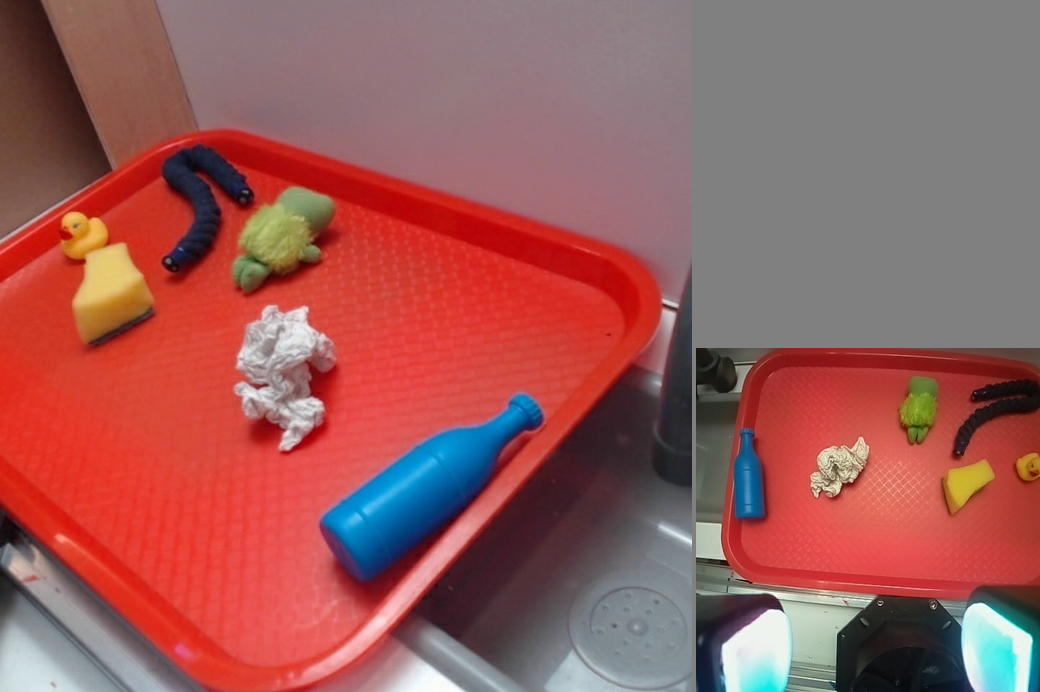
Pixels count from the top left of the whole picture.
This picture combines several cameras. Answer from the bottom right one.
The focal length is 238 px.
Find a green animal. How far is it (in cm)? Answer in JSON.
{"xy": [919, 408], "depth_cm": 27.1}
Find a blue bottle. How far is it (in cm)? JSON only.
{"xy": [749, 483], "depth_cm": 27.3}
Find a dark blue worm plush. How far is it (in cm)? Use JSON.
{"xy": [1000, 409], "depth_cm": 28.4}
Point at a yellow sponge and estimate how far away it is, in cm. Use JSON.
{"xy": [966, 484], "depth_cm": 26.2}
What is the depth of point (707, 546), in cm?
30.2
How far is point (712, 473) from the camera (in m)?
0.31
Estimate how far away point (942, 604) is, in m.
0.28
